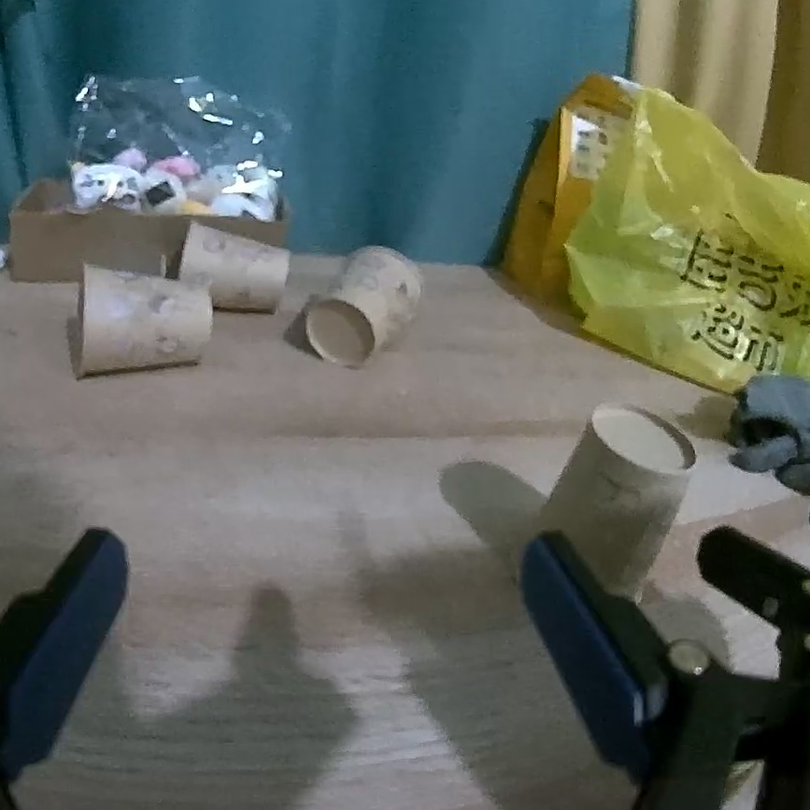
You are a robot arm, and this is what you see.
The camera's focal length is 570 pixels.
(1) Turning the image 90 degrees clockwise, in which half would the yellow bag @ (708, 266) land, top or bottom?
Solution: bottom
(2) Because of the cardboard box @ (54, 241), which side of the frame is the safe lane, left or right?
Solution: right
